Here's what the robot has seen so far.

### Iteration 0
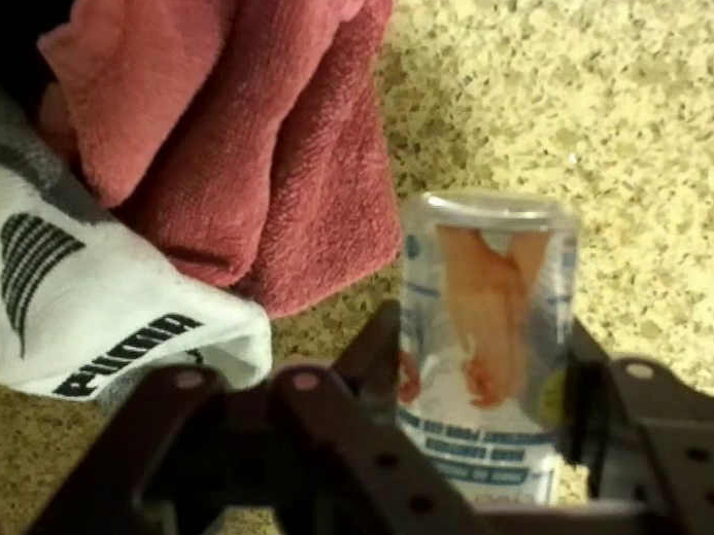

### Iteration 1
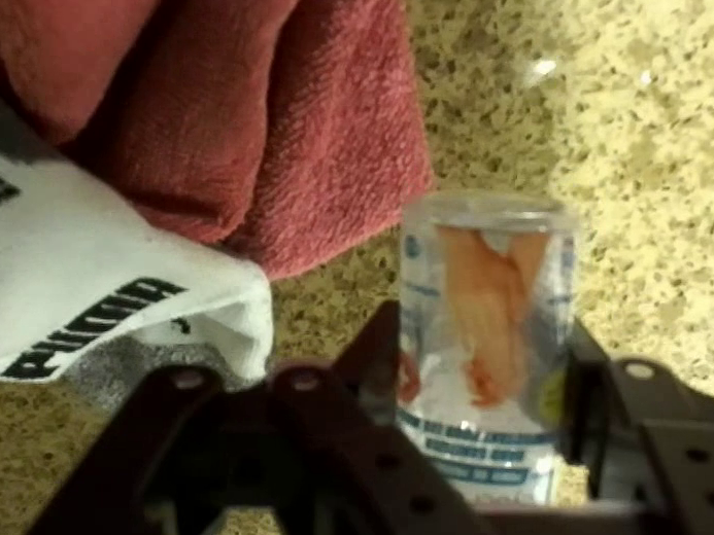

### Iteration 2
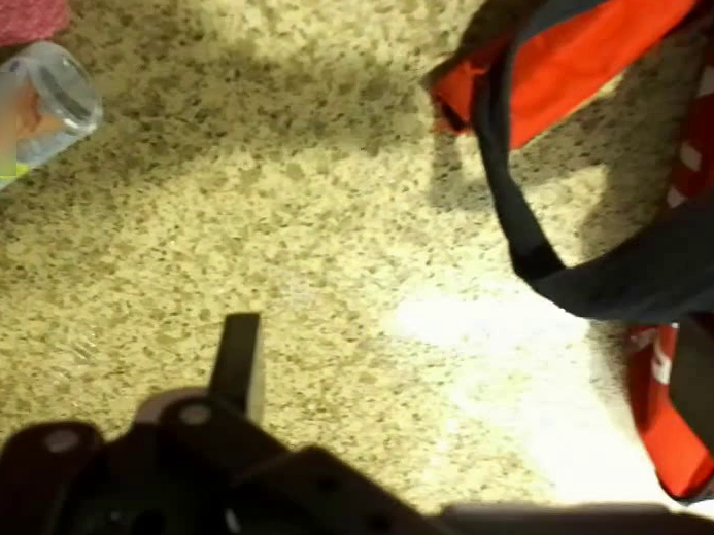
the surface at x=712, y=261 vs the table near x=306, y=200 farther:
The table near x=306, y=200.
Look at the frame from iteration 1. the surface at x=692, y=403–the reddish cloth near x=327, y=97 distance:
11.1 cm.
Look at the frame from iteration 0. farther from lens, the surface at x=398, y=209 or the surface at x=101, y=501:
The surface at x=398, y=209.
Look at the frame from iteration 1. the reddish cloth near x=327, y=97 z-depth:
19.0 cm.
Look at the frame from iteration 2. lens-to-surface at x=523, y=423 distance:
42.5 cm.
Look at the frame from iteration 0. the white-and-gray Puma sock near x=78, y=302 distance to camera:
20.8 cm.
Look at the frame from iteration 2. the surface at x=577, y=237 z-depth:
34.2 cm.
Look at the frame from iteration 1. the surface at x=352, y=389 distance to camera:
12.4 cm.
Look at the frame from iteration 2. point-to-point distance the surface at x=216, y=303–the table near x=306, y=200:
7.3 cm.
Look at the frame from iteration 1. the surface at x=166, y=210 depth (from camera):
19.4 cm.
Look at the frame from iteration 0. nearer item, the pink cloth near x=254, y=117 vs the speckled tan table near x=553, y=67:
The pink cloth.
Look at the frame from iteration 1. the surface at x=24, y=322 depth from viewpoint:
17.1 cm.
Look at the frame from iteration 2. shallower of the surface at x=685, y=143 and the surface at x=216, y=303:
The surface at x=685, y=143.
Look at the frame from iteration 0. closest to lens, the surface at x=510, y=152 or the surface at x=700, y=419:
The surface at x=700, y=419.
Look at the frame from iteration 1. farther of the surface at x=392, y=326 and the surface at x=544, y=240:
The surface at x=392, y=326.
